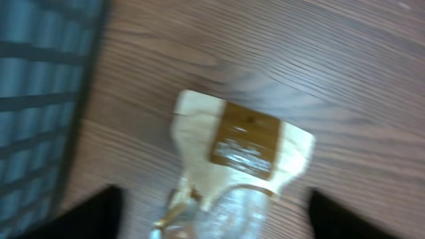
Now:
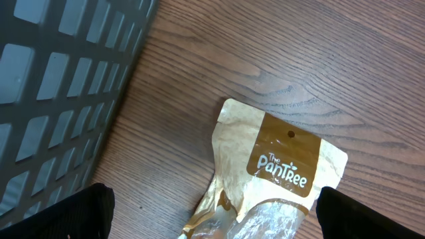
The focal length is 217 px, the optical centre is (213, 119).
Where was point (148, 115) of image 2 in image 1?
[113, 115]
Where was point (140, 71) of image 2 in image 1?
[100, 72]
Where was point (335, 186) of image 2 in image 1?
[303, 168]
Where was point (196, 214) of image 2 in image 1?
[171, 208]
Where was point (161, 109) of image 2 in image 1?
[125, 108]
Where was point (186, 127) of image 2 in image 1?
[152, 124]
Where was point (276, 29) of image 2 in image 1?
[228, 17]
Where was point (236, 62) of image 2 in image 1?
[193, 54]
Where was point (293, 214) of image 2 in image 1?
[259, 199]
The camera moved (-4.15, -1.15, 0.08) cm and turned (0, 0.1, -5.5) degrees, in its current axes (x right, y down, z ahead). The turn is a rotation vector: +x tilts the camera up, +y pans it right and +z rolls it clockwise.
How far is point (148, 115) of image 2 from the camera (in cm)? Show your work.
Same point in image 1: (113, 115)
Lens distortion: small
Without the rotation = (113, 115) rotated by (0, -0.1, 5.5) degrees = (113, 105)
Shift in x = 113 - 148 = -35 px
Pixels from centre = 113 - 213 = -100 px
Depth = (focal length * move right - pixels from centre * move ahead) / shift = (217 * (-4.15) - (-100) * 0.08) / (-35) = (-900.55 - (-8)) / (-35) = -892.55 / (-35) = 25.5 cm
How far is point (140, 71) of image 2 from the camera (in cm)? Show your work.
Same point in image 1: (100, 72)
Lens distortion: small
Without the rotation = (100, 72) rotated by (0, -0.1, 5.5) degrees = (105, 61)
Shift in x = 105 - 140 = -35 px
Pixels from centre = 105 - 213 = -108 px
Depth = (focal length * move right - pixels from centre * move ahead) / shift = (217 * (-4.15) - (-108) * 0.08) / (-35) = (-900.55 - (-8.64)) / (-35) = -891.91 / (-35) = 25.5 cm
